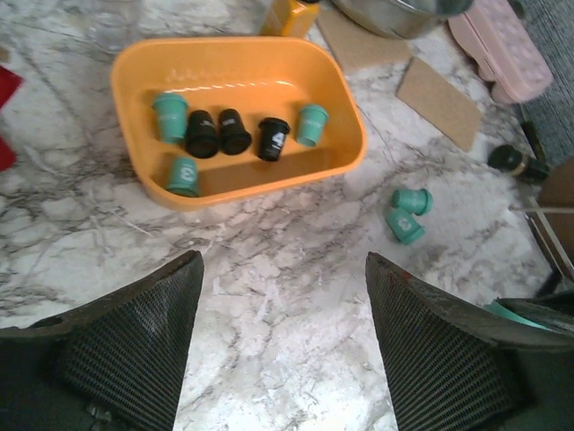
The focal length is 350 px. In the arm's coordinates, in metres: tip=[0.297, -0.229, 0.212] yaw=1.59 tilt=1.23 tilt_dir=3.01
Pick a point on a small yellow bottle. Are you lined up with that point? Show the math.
Small yellow bottle: pixel (290, 17)
Going straight down, the gripper lands at: (194, 301)
Offset right in the picture ≈ 0.066 m
Offset up in the picture ≈ 0.302 m
Picture right, in the arm's axes = (cos(yaw), sin(yaw)) = (cos(1.59), sin(1.59)) = (-0.019, 1.000)
Picture up, in the arm's axes = (-sin(yaw), cos(yaw)) = (-1.000, -0.019)
Move = offset right × picture right + offset up × picture up = 0.066 × (-0.019, 1.000) + 0.302 × (-1.000, -0.019) = (-0.303, 0.060) m
Target = tip + move = (0.297, -0.229) + (-0.303, 0.060) = (-0.006, -0.169) m
Distance to move = √((-0.303)² + 0.060²) = 0.309 m
Lined up (within 0.02 m)? 0.309 ≥ 0.02, so no
